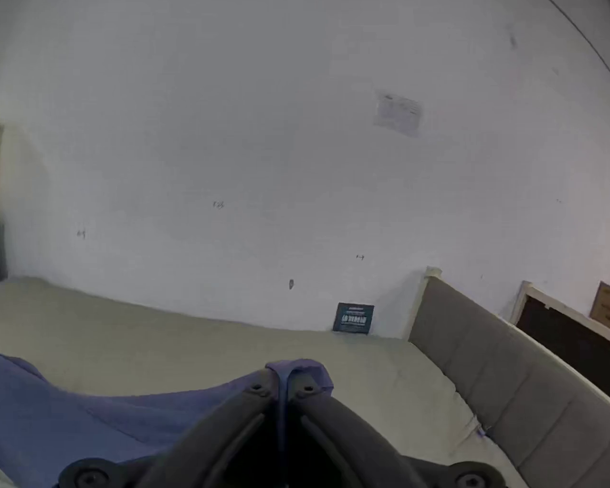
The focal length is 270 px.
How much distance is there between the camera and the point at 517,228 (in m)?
1.223

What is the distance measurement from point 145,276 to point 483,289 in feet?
5.488

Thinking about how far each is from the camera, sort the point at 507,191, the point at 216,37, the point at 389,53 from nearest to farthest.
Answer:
the point at 216,37 < the point at 389,53 < the point at 507,191

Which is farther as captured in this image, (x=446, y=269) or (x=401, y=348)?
(x=446, y=269)

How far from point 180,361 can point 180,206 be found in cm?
58.6

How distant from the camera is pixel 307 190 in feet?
3.430

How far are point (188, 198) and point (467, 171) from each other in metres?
1.238

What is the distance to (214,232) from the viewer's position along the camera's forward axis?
102.9 cm

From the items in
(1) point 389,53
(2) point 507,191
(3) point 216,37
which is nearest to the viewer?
(3) point 216,37

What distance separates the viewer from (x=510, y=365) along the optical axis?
575 mm

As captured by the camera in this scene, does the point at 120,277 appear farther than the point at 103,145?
Yes

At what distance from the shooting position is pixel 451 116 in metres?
1.053

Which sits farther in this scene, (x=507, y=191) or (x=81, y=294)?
(x=507, y=191)

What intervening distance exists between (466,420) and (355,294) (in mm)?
690

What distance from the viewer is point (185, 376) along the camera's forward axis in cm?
67.1

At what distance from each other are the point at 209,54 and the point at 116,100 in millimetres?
434

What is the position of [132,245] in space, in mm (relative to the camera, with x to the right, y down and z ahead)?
(-720, 0, 988)

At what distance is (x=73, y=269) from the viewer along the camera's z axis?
0.960 meters

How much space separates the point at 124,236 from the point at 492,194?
173.5cm

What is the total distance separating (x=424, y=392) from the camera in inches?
29.10

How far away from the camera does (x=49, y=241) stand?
91.5 centimetres

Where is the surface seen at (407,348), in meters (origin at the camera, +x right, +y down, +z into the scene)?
(0.437, 0.435, 1.037)

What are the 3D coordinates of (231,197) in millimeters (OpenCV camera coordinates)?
(-281, -179, 1012)
